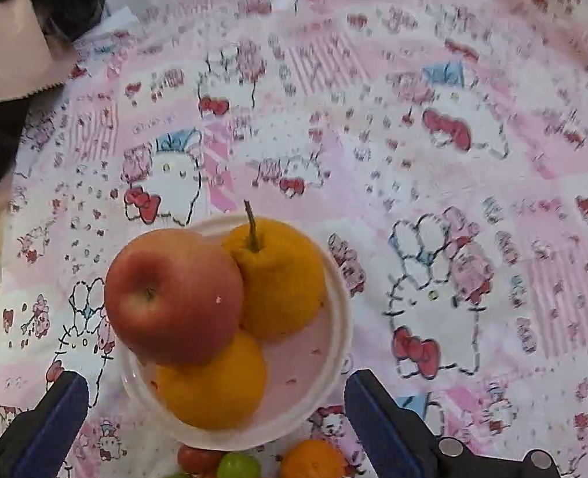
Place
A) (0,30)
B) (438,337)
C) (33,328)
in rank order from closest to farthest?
(438,337), (33,328), (0,30)

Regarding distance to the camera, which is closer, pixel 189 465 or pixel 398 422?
pixel 398 422

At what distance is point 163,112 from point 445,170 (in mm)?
347

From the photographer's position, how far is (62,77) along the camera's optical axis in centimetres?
45.9

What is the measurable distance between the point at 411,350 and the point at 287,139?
0.787ft

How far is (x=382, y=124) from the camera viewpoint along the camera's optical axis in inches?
13.83

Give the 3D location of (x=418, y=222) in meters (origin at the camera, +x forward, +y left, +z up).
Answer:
(0.303, -0.111, 0.016)

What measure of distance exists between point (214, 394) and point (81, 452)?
0.17 meters

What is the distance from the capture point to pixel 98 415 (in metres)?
0.26

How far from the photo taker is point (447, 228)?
29.3 cm

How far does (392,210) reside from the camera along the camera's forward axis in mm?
313

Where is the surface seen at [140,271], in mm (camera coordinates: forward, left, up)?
(170, 78, -16)

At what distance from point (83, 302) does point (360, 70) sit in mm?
410

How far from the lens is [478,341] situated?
24.9 centimetres

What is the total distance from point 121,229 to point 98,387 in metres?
0.17

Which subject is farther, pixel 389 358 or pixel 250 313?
pixel 389 358

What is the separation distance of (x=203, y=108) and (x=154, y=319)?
32.9cm

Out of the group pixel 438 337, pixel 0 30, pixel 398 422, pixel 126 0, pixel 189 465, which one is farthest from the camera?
pixel 126 0

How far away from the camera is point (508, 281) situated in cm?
25.7

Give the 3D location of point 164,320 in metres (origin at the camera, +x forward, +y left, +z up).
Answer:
(0.165, 0.063, -0.040)

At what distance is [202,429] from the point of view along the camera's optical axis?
0.24 m

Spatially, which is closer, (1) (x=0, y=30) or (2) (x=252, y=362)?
(2) (x=252, y=362)

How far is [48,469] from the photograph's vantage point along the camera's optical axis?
2.35 inches
